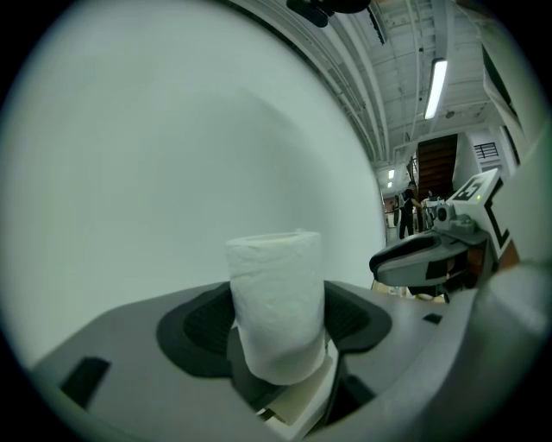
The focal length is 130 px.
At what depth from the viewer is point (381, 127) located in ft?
4.858

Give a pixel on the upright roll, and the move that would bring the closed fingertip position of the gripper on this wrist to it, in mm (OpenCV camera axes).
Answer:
[276, 301], offset (-8, -13, -52)

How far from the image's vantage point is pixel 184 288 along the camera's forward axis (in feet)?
0.335

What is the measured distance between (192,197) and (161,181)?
35 mm

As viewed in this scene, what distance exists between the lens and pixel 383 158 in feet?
8.141

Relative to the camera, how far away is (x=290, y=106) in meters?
0.294

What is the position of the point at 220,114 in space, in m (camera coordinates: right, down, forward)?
(-0.081, -0.153, 0.148)

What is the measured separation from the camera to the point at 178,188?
11.0 centimetres

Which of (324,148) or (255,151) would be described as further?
(324,148)

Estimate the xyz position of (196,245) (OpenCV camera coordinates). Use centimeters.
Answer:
(-8.1, 2.6, 11.8)

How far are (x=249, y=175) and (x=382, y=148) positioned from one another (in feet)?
10.699

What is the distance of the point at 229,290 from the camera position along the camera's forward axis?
0.075m

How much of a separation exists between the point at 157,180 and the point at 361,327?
18.2 centimetres

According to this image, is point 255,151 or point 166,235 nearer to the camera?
point 166,235

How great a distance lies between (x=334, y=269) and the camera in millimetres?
340

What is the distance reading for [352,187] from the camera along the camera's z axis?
2.049ft

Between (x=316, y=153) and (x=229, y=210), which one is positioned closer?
(x=229, y=210)

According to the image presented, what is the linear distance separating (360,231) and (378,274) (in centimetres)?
62.4
